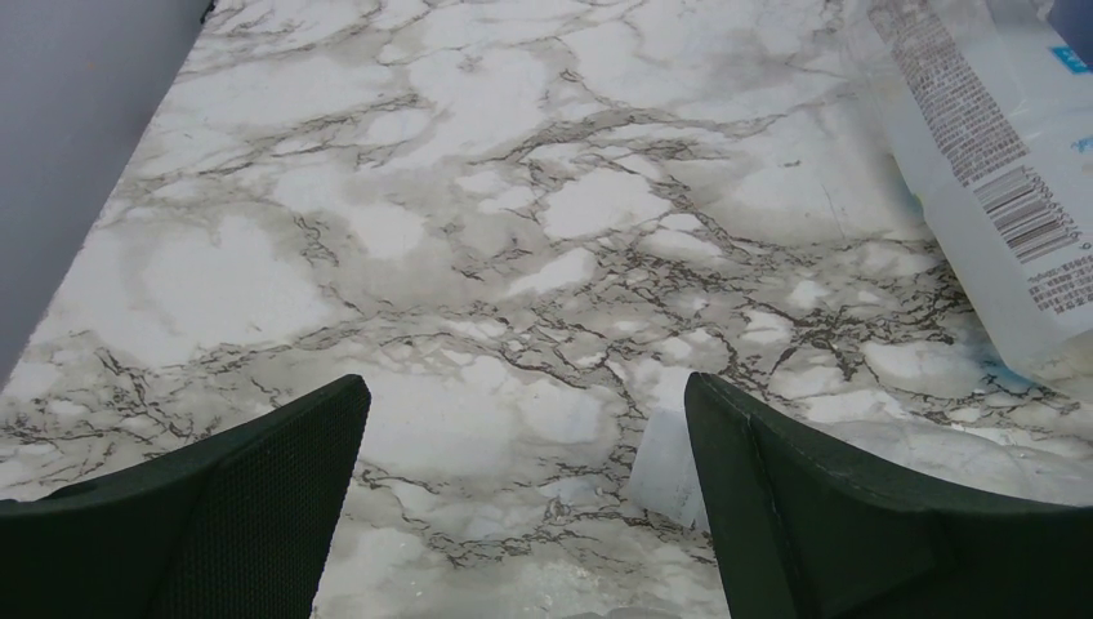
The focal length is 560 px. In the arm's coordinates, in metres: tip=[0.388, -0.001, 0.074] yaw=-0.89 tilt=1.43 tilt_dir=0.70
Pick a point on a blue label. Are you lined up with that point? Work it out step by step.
Blue label: pixel (1063, 52)
Going straight down, the gripper lands at: (551, 459)
Offset right in the picture ≈ 0.188 m
Offset up in the picture ≈ 0.116 m
Picture right, in the arm's axes = (cos(yaw), sin(yaw)) = (cos(-0.89), sin(-0.89)) = (0.629, -0.777)
Picture up, in the arm's axes = (-sin(yaw), cos(yaw)) = (0.777, 0.629)
Move = offset right × picture right + offset up × picture up = 0.188 × (0.629, -0.777) + 0.116 × (0.777, 0.629) = (0.208, -0.073) m
Goal = tip + move = (0.388, -0.001) + (0.208, -0.073) = (0.596, -0.074) m
Distance to move = √(0.208² + (-0.073)²) = 0.220 m
Lined up (within 0.02 m)? 0.220 ≥ 0.02, so no
